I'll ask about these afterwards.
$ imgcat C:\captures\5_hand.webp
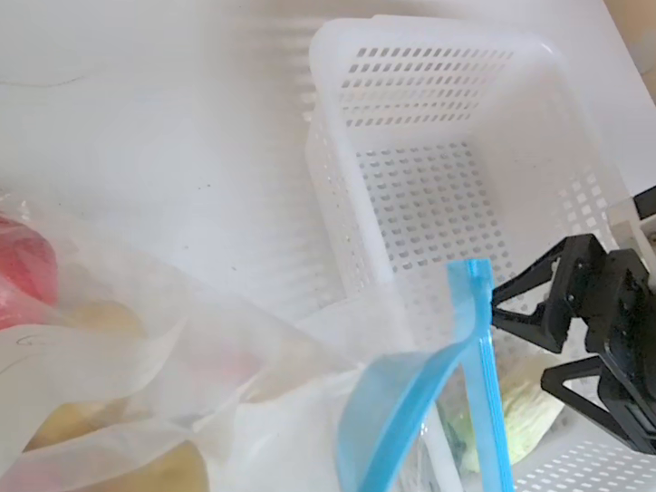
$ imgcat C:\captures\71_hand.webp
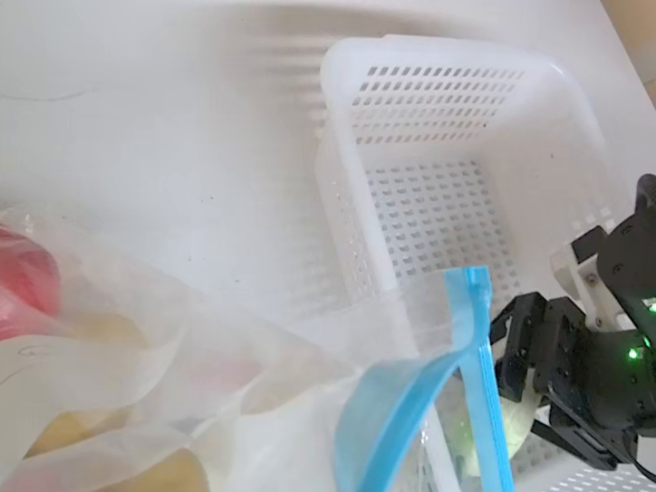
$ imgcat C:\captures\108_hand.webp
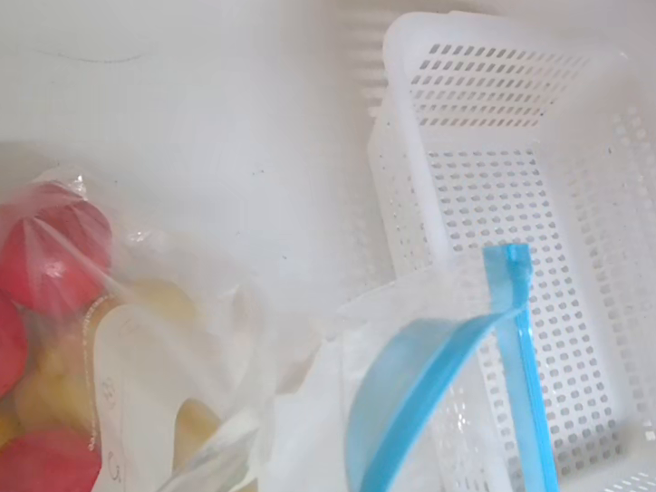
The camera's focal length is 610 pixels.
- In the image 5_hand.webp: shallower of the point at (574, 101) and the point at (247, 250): point at (247, 250)
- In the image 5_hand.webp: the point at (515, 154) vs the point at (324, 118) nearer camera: point at (324, 118)
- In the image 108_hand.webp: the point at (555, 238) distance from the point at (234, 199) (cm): 28.9
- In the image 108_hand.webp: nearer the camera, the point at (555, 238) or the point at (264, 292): point at (264, 292)
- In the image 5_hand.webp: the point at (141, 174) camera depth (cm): 41.7
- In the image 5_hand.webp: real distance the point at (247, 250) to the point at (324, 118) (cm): 10.9
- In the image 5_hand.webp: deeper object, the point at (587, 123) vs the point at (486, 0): point at (486, 0)
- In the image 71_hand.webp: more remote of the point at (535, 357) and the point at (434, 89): point at (434, 89)
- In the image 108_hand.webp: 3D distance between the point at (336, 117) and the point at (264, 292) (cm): 14.6
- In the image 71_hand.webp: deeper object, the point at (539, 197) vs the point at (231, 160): point at (539, 197)
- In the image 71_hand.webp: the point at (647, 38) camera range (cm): 81.7
